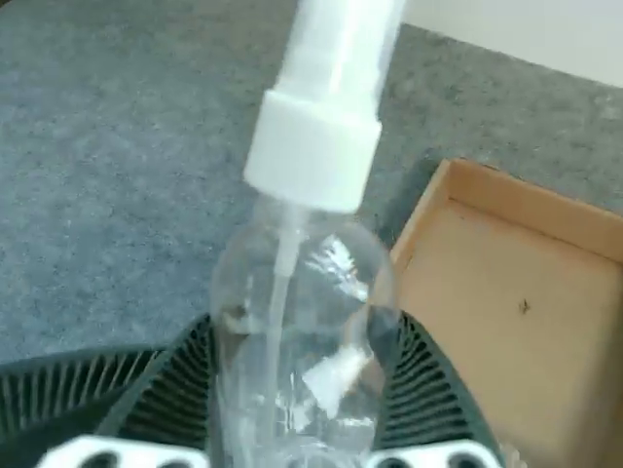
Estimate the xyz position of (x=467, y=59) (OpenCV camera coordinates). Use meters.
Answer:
(0.127, -0.153, 0.386)

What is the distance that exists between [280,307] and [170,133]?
324 millimetres

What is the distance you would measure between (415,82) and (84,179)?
0.29 m

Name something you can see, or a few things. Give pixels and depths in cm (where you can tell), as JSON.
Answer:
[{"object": "cardboard box", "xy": [506, 323], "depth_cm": 27.3}, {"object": "clear bottle", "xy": [303, 323]}]

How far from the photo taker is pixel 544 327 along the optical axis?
0.27 metres

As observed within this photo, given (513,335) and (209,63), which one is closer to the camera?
(513,335)

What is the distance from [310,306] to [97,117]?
38.0 centimetres

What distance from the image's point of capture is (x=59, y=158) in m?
0.38

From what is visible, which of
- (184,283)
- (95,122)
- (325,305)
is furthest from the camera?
(95,122)

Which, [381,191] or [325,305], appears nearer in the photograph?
[325,305]

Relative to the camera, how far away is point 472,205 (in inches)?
12.23

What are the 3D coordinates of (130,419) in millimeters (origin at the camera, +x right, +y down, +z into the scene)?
(-33, 32, 75)

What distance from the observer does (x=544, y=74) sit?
36.8 cm

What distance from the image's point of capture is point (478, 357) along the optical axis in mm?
265

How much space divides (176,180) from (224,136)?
0.181 ft

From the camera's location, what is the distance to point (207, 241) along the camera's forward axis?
32.5 cm

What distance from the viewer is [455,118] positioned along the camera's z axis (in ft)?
1.17

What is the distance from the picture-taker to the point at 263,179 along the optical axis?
0.09m
